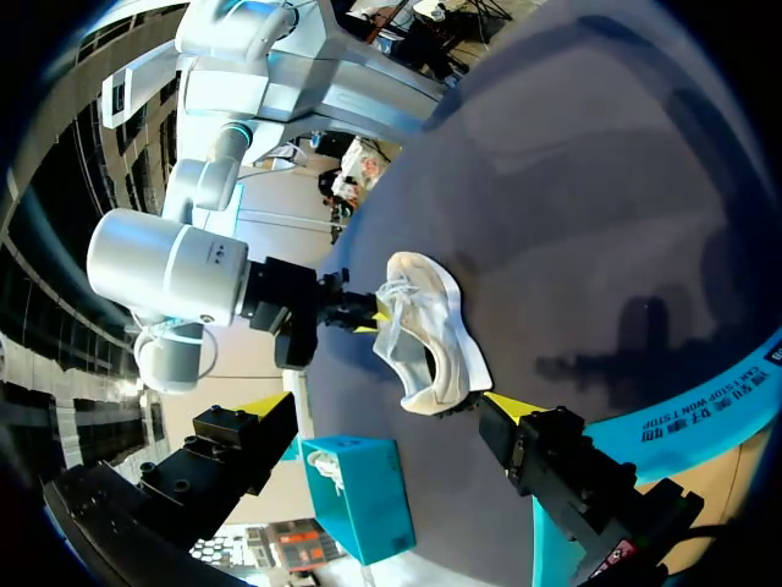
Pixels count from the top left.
<question>Would you mind estimating how wide the white shoe near (419, 294) is, in inches?</question>
<answer>5.5</answer>
<question>How far is the shoebox near (368, 519) from me, looking through this camera, in inches?</question>
<answer>15.4</answer>
